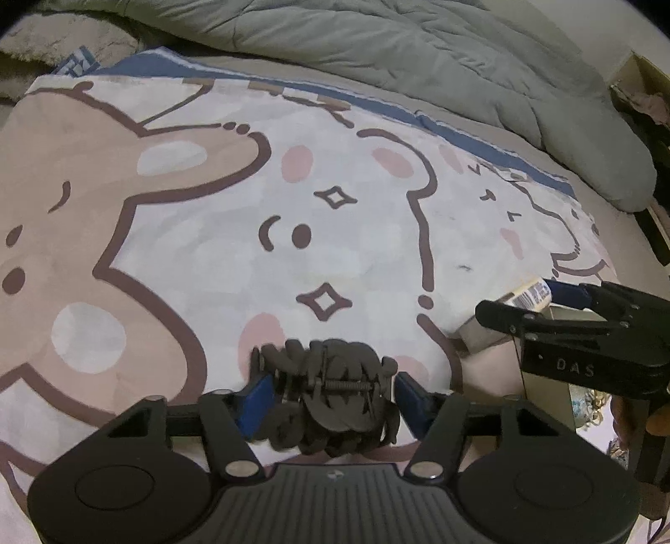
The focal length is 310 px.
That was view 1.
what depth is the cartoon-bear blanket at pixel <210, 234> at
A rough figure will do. roughly 0.21 m
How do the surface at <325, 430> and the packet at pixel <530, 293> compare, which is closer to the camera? the surface at <325, 430>
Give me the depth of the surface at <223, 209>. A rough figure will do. roughly 0.22 m
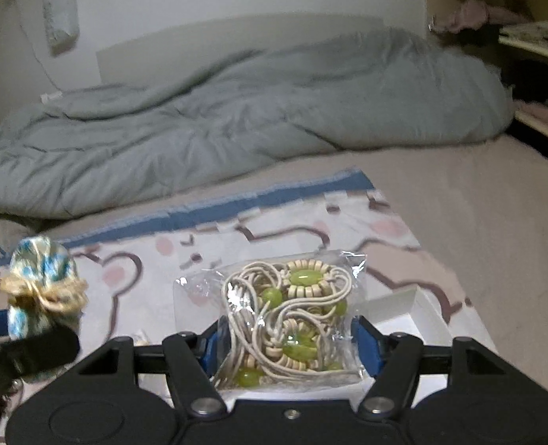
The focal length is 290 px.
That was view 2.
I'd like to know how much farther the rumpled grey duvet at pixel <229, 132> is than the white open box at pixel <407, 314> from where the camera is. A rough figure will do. roughly 0.37 m
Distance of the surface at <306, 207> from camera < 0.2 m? no
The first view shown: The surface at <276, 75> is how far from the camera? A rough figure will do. roughly 0.36 m
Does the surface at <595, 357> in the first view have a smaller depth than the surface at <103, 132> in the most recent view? yes
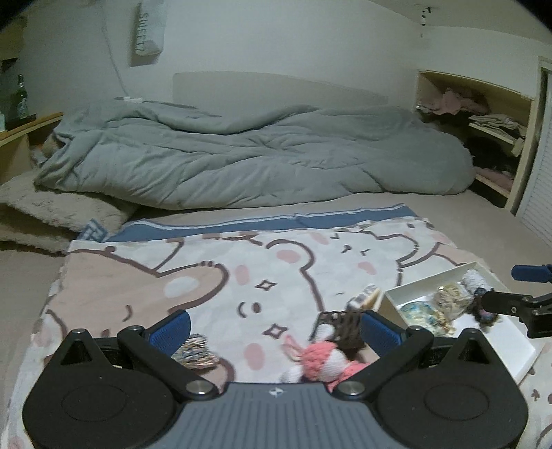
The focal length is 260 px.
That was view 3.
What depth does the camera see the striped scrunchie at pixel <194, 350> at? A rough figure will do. roughly 0.31 m
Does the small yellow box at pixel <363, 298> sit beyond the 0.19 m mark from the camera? yes
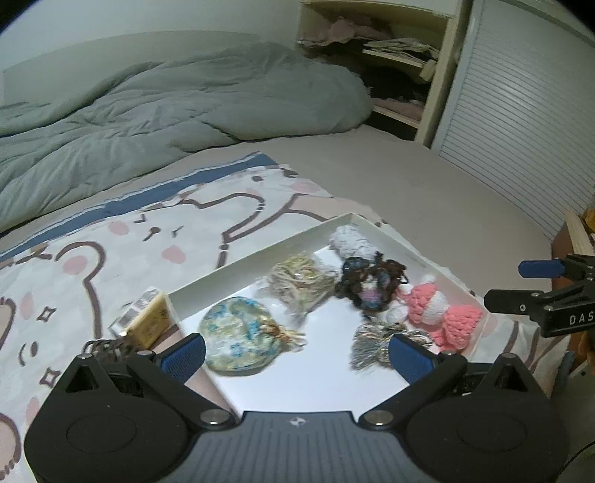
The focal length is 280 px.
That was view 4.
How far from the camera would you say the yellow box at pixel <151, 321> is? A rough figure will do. roughly 0.27 m
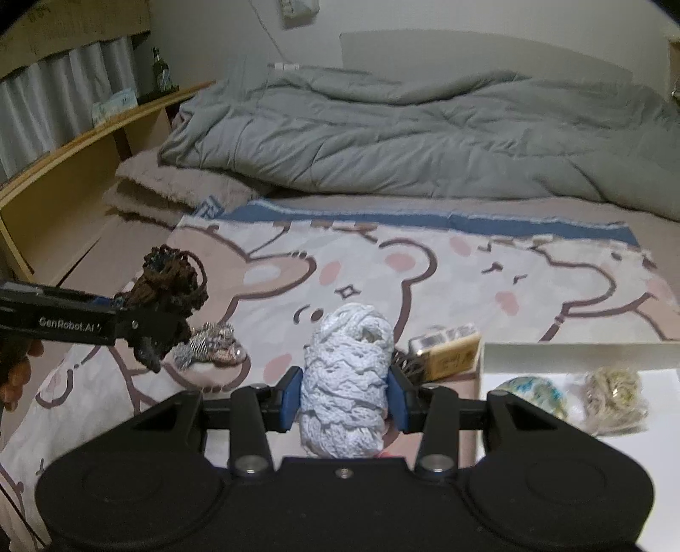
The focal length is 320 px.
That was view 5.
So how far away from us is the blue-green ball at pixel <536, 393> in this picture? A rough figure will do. roughly 0.25 m
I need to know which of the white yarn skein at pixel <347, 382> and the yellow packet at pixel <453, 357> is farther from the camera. the yellow packet
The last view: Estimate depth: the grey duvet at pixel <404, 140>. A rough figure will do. roughly 0.66 m
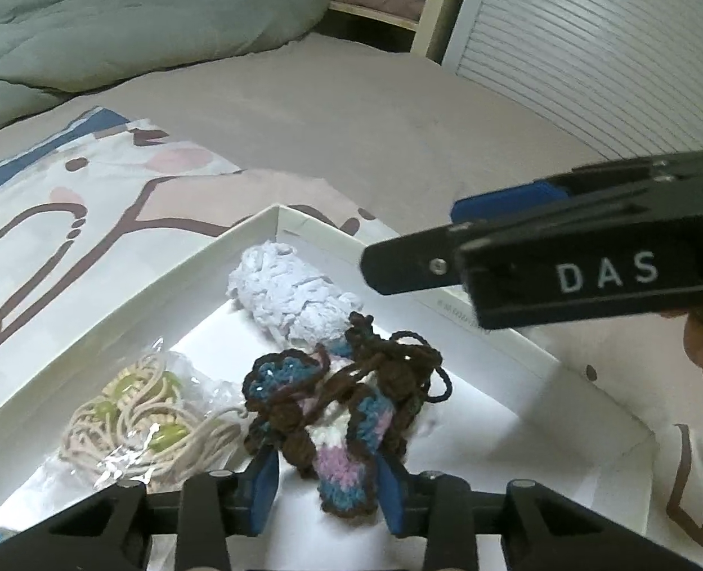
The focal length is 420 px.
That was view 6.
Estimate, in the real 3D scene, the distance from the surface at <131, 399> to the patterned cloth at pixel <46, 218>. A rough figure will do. roughly 0.22 m
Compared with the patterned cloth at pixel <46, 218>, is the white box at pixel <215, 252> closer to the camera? yes
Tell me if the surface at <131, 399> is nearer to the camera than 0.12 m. no
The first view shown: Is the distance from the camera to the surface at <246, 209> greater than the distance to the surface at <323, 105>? no
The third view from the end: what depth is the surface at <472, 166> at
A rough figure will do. roughly 0.88 m
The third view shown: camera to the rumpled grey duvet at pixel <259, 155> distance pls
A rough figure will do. roughly 0.81 m
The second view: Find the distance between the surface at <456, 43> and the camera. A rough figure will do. roughly 0.94 m
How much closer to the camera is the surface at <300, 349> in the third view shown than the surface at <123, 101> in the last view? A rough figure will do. 0.13 m
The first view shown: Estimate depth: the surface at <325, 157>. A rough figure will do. roughly 0.27 m
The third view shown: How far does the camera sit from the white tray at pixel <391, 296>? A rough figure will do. roughly 0.41 m
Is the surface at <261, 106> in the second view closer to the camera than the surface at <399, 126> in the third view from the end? yes
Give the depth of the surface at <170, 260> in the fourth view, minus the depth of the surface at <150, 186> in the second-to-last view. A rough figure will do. -0.27 m
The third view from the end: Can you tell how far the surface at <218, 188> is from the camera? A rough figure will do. roughly 0.51 m
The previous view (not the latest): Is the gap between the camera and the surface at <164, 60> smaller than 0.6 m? no
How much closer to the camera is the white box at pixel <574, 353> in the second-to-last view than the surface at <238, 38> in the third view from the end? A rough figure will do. 0.66 m
